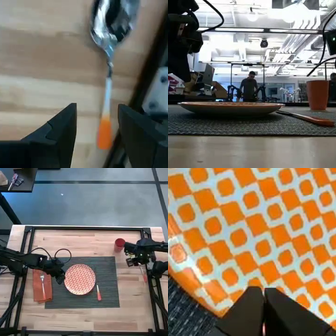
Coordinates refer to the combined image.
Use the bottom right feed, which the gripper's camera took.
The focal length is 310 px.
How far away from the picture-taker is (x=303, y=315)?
8.3 centimetres

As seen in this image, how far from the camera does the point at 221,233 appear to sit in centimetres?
16.9

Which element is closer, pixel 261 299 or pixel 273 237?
pixel 261 299

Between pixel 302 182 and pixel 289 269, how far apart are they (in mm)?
55

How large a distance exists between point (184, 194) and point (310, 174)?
86 millimetres

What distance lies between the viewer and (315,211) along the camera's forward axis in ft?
0.67

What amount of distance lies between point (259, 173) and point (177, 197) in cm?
5.3

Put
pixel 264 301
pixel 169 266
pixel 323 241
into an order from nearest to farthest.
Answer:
pixel 264 301 < pixel 169 266 < pixel 323 241

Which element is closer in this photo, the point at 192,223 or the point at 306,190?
the point at 192,223

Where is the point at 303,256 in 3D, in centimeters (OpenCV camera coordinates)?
(3.2, 0.3, 19.7)

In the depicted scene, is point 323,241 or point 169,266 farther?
point 323,241

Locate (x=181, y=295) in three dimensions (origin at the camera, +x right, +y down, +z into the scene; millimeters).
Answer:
(-38, 24, 166)

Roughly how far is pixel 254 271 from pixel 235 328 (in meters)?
0.11

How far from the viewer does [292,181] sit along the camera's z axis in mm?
194

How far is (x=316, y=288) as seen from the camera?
0.20 m

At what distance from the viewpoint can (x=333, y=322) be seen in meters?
0.20

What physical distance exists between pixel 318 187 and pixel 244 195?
5.4 centimetres

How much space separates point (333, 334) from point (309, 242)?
0.13 metres

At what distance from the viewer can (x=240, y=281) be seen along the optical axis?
0.17 meters

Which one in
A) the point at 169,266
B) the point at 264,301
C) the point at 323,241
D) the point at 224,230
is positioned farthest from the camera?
the point at 323,241

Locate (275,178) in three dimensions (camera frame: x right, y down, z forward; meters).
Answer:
(0.014, -0.044, 0.188)

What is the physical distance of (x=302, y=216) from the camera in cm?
19.7

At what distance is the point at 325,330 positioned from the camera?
7.4 cm
